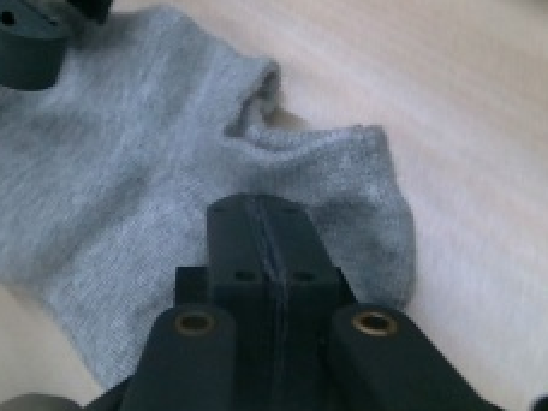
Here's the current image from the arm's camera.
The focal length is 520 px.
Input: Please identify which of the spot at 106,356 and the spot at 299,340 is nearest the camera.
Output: the spot at 299,340
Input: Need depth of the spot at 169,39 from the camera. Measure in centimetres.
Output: Close to 12.5 cm.
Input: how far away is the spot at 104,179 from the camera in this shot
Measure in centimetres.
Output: About 11.8 cm from the camera.
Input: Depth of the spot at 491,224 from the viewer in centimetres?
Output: Looks like 10.8 cm.
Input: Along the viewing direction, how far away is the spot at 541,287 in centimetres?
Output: I'd say 10.3 cm.
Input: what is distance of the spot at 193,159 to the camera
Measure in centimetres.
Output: Roughly 10.9 cm.
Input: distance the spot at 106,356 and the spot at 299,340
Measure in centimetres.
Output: About 5.0 cm apart.
